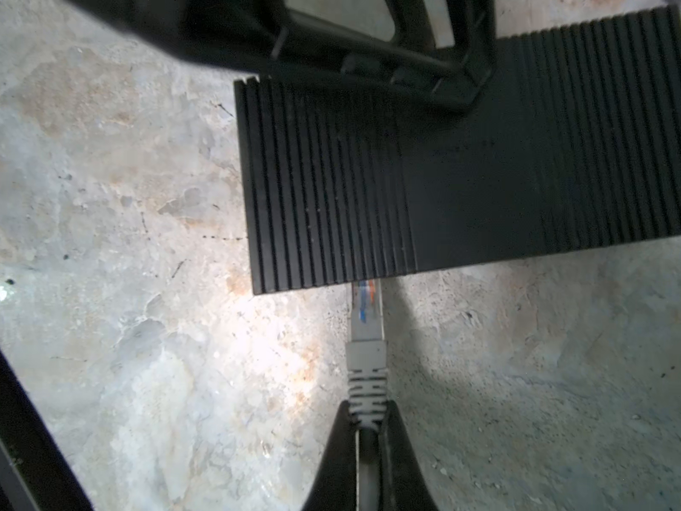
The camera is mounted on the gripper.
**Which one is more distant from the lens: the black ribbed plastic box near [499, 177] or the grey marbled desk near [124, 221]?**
The grey marbled desk.

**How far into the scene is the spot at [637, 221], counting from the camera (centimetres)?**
7.9 cm.

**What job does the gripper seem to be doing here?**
Plugging in or unplugging a network cable

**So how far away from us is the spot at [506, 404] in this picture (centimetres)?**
10.2 cm.

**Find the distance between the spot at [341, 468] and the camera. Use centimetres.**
6.7 cm.

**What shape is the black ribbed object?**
Rectangular

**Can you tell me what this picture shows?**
A gripper's dark fingers are around a grey cable whose clear plug meets the edge of a black ribbed box, on a mottled grey surface.

